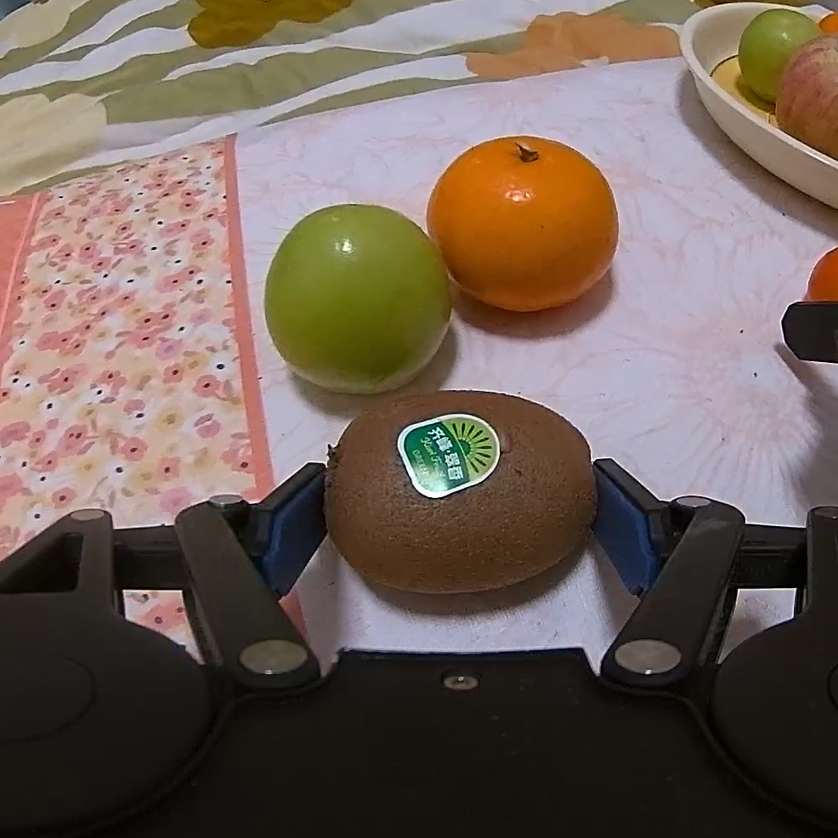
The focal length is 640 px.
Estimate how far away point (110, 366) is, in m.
0.202
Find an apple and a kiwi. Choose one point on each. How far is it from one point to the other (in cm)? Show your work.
Apple: at (357, 298), depth: about 16.6 cm
Kiwi: at (460, 491), depth: about 12.2 cm
Difference across the image: about 4.8 cm
Depth difference = 16.6 - 12.2 = 4.4 cm
Straight-line distance = sqrt(difference across the image^2 + depth difference^2) = sqrt(4.8^2 + 4.4^2) = 6.5 cm
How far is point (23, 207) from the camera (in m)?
0.267
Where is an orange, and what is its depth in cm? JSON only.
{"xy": [522, 223], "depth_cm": 18.2}
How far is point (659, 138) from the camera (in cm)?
27.5
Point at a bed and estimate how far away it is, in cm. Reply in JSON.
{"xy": [684, 351], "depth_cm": 19.9}
